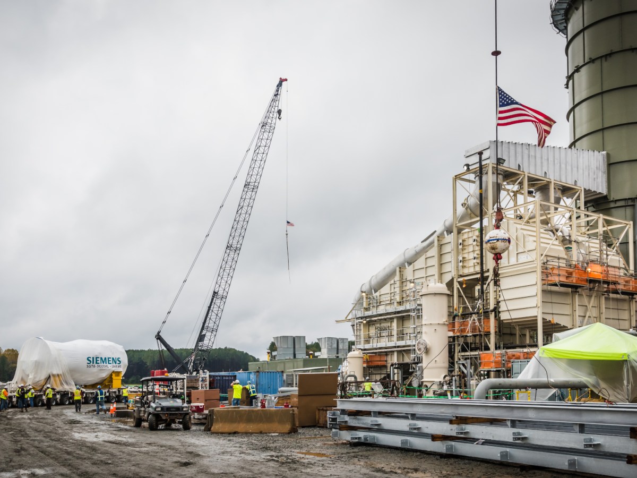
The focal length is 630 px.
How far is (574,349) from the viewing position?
18.9 meters

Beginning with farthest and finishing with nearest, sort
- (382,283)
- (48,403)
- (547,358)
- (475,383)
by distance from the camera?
(382,283) > (48,403) > (475,383) > (547,358)

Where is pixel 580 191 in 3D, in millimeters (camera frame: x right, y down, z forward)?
(16912, -3033, 40938)

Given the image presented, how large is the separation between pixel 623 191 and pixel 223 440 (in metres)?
35.2

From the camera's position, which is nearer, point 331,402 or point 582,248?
point 331,402

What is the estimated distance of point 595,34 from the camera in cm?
4566

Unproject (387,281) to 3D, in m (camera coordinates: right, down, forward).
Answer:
(5.22, 3.22, 47.75)

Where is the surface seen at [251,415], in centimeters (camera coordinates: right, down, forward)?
(-222, 588, 2117)

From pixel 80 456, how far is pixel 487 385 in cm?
1003

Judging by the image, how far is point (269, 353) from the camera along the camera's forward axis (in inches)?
2795

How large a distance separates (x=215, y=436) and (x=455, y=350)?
1929 cm

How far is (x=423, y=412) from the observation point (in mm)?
14047

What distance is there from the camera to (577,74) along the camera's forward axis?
47.2 meters

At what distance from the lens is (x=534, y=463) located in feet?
37.3

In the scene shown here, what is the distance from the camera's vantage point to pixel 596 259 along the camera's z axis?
122 ft

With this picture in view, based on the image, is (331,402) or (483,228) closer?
(331,402)

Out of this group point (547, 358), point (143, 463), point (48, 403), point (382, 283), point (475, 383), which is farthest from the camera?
point (382, 283)

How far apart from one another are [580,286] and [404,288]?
13.4 m

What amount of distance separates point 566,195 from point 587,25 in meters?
14.4

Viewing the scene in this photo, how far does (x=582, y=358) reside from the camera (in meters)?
18.4

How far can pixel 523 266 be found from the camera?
3322 cm

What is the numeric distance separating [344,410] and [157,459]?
5.04 meters
